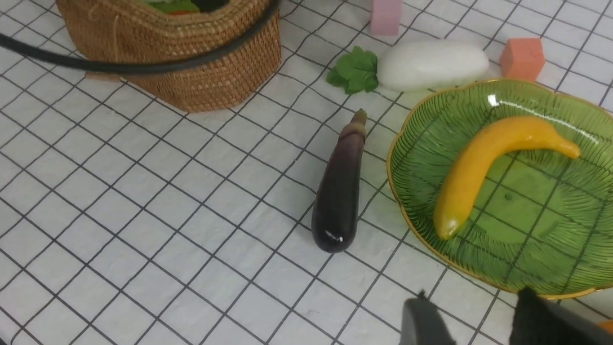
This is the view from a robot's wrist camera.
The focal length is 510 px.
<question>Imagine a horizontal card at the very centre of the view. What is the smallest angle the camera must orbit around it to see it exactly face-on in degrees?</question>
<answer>36</answer>
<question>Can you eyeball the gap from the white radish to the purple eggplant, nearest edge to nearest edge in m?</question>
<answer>0.064</answer>
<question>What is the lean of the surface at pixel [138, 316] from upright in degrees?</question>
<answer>90</answer>
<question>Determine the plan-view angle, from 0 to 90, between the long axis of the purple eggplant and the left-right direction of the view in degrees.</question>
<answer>82</answer>
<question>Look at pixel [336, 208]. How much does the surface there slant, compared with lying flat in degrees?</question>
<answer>3</answer>
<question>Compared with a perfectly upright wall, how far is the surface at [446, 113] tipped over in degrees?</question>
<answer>40</answer>
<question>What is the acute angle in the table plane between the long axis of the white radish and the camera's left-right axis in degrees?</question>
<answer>4</answer>
